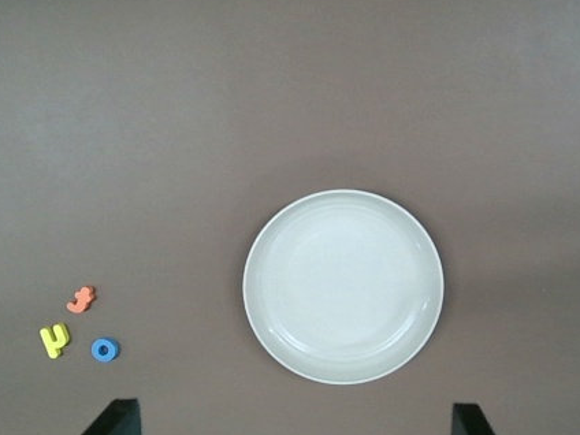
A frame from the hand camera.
camera-to-surface at (116,367) distance: 58 centimeters
the surface at (62,244) distance from viewpoint: 56 centimeters
sensor-to-beige plate @ (342,287) distance: 54 centimeters
the surface at (426,80) depth: 51 centimeters
